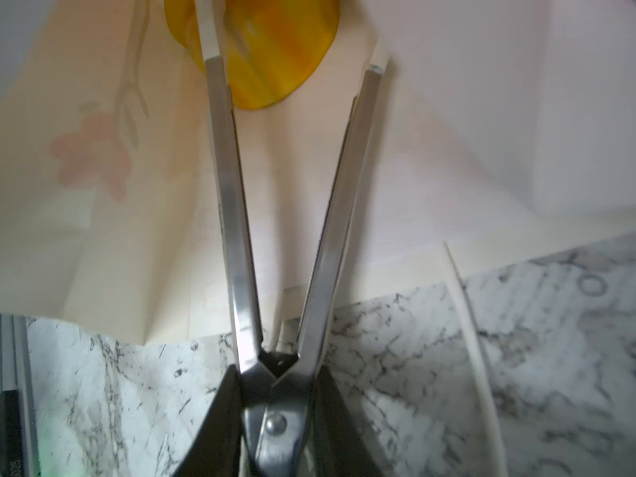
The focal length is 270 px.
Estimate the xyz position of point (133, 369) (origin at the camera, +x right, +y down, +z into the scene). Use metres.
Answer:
(-0.117, 0.078, 0.156)

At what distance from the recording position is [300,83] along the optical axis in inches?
5.21

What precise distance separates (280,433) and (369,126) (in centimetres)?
10.6

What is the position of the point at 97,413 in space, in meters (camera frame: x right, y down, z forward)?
(-0.146, 0.108, 0.161)

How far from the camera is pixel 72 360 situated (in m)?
0.19

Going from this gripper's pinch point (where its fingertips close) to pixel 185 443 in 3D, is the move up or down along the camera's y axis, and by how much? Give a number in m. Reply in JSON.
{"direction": "down", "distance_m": 0.045}

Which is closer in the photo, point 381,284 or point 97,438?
point 381,284

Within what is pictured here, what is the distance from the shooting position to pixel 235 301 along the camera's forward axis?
0.09 m

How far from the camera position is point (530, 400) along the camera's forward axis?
0.265 feet

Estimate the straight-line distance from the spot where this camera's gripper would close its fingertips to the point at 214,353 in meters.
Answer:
0.05

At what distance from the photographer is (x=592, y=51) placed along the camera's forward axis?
8.7cm

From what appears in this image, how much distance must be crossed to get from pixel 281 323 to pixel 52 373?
0.787 feet

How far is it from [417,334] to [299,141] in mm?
92

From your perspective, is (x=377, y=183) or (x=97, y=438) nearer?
(x=377, y=183)

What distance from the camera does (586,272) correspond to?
3.27 inches

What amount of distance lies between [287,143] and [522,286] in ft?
0.34

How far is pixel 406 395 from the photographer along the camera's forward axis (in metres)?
0.09

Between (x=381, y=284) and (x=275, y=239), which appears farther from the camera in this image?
(x=275, y=239)

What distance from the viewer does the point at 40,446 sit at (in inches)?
7.14

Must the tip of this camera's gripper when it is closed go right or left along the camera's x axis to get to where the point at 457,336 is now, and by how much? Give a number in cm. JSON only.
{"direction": "right", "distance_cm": 5.7}

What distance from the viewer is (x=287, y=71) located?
128mm

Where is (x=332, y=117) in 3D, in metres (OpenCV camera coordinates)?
(0.006, -0.053, 0.124)

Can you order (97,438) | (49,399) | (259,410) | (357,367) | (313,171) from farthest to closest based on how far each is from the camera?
1. (49,399)
2. (97,438)
3. (313,171)
4. (357,367)
5. (259,410)

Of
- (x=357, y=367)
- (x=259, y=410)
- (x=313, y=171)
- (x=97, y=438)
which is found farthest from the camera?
(x=97, y=438)

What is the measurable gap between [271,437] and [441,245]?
0.261ft

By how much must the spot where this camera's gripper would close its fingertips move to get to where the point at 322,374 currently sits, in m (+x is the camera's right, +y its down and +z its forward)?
(0.015, -0.007, -0.007)

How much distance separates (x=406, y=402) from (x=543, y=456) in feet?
0.10
